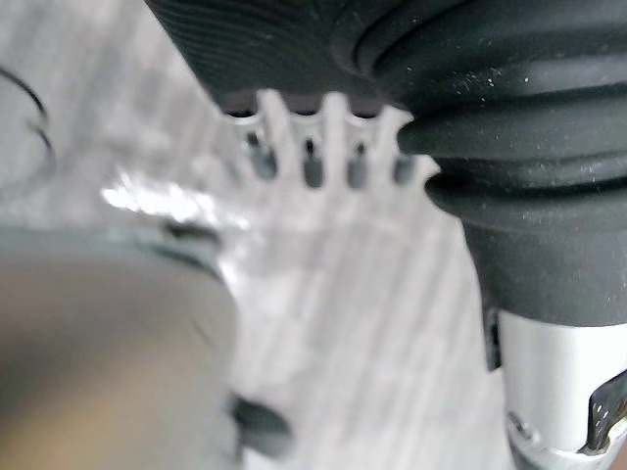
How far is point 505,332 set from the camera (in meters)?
0.074

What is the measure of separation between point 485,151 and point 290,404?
0.654 meters

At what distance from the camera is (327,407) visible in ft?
2.048

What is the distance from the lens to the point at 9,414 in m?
0.081

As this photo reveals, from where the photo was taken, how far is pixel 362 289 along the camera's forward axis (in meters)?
0.617

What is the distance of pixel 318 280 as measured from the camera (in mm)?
590

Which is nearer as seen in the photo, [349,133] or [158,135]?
[349,133]

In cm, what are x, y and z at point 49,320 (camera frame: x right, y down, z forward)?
(-10.1, 2.8, 11.0)

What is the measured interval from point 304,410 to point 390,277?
0.327 meters

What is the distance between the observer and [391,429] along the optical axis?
2.193ft

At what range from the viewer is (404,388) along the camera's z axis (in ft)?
2.185

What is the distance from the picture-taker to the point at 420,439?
69.3 cm

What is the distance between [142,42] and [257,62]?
0.569 meters

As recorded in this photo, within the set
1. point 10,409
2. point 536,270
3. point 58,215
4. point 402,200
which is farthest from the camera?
point 402,200

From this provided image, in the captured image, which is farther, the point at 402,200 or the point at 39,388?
the point at 402,200

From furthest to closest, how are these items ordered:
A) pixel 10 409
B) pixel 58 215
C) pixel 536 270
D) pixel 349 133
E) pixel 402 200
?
pixel 402 200 → pixel 58 215 → pixel 349 133 → pixel 10 409 → pixel 536 270

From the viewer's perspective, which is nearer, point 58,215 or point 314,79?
point 314,79

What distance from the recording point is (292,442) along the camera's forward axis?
0.611m

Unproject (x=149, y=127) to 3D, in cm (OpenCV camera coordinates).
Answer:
(-28.9, -19.5, 49.8)

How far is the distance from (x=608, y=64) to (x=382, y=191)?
57.8 cm

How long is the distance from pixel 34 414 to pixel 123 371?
0.038m

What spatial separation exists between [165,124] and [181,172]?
0.082 metres

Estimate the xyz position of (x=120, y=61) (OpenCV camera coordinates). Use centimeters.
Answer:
(-32.8, -29.8, 48.3)
